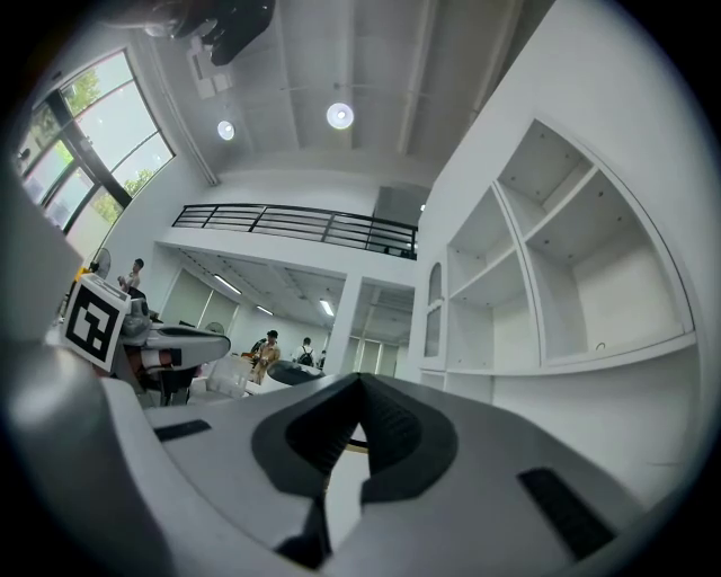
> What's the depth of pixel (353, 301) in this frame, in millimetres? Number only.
2213
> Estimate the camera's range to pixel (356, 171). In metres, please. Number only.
3.560
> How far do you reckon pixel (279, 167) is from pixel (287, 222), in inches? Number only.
84.9
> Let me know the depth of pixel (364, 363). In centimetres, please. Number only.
622.0
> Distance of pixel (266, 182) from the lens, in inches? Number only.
141.7
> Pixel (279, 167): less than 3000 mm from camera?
no
